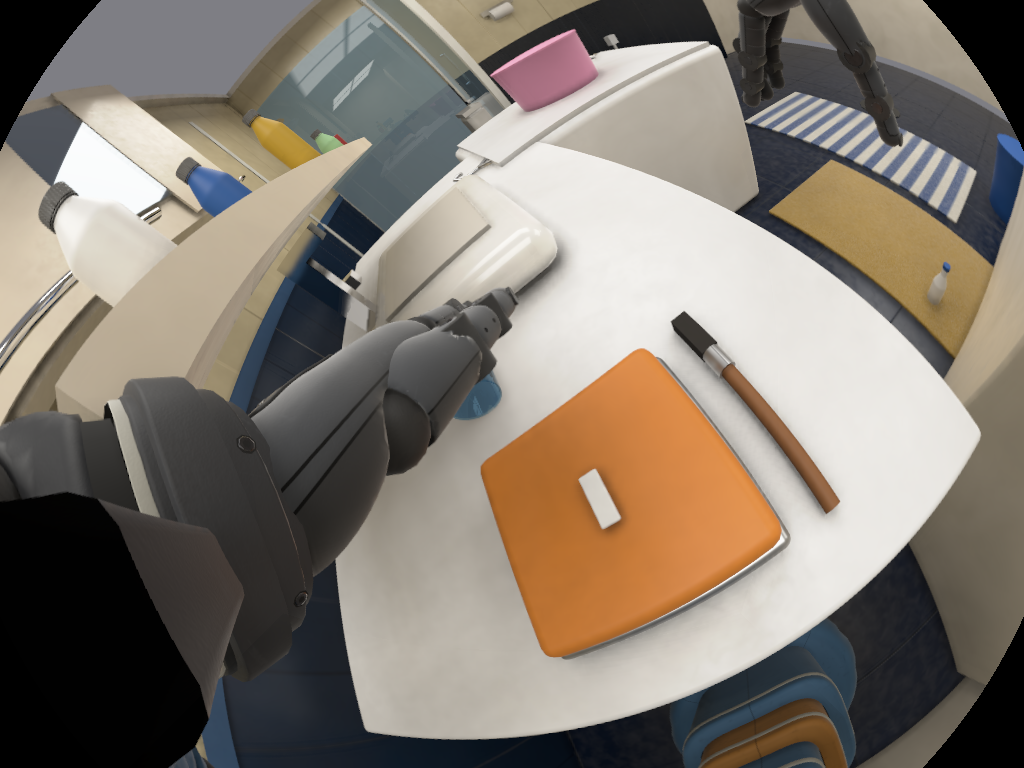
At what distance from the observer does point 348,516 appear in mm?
61

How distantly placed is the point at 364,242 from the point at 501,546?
2.536m

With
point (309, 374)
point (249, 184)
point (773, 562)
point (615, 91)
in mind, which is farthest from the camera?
point (249, 184)

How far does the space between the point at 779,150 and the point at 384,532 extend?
8.742ft

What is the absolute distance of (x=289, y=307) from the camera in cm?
115.4

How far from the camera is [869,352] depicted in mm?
212

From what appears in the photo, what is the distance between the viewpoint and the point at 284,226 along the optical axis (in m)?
0.223

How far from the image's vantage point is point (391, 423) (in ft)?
0.265

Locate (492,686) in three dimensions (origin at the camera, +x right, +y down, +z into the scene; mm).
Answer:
(-23, 361, 291)

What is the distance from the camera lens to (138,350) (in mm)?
76

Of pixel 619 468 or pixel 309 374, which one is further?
pixel 619 468

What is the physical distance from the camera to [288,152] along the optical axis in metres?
0.461

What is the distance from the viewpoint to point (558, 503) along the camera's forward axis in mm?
283

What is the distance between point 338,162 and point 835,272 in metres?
1.745

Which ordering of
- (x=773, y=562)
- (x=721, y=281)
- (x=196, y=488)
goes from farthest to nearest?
(x=721, y=281)
(x=773, y=562)
(x=196, y=488)

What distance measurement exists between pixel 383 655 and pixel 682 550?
494 millimetres

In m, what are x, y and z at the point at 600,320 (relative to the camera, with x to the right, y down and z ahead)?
(0.123, -0.088, 0.453)

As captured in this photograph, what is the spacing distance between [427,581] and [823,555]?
48.1 centimetres

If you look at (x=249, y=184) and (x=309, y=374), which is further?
(x=249, y=184)

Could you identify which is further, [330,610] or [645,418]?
[330,610]

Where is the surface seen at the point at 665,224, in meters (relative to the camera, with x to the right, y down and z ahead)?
(0.243, -0.252, 0.458)

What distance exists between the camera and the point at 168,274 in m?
0.102

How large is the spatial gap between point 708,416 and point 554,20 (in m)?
3.601
